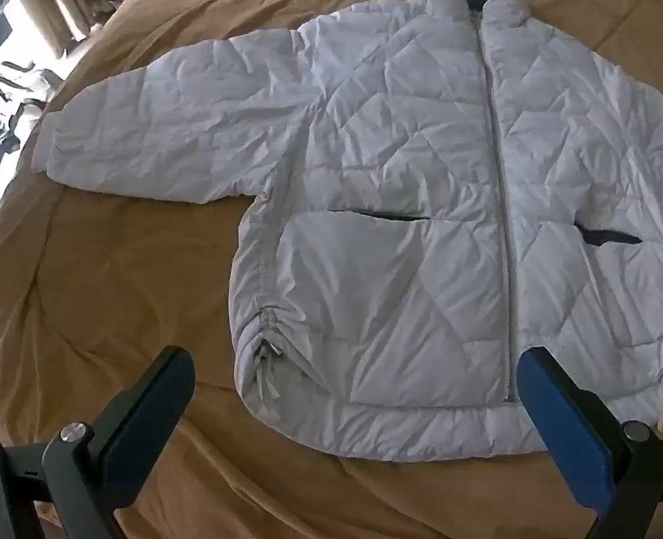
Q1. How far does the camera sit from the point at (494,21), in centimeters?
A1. 50.9 centimeters

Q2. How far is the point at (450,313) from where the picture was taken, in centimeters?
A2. 36.4 centimeters

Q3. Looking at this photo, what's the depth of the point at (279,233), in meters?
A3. 0.396 meters

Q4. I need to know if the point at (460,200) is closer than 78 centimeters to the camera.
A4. Yes

